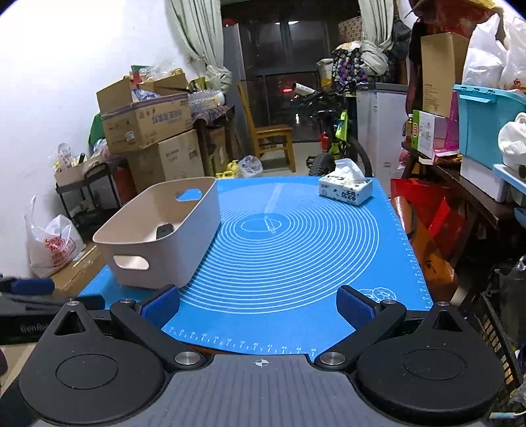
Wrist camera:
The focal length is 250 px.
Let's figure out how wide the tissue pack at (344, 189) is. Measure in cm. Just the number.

7

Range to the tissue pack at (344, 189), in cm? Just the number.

64

